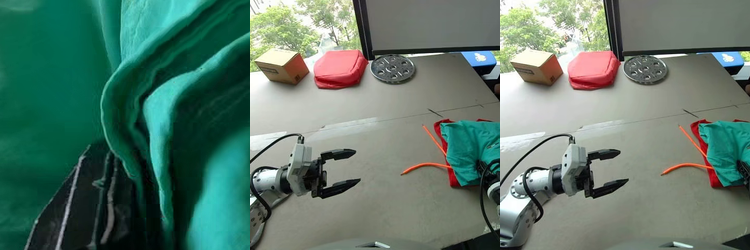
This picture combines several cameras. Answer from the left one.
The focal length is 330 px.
- the point at column 179, row 113 camera distance (centimeters): 6.0
- the shorts near column 215, row 118 camera distance (centimeters): 6.1
- the point at column 129, row 90 camera distance (centimeters): 6.8
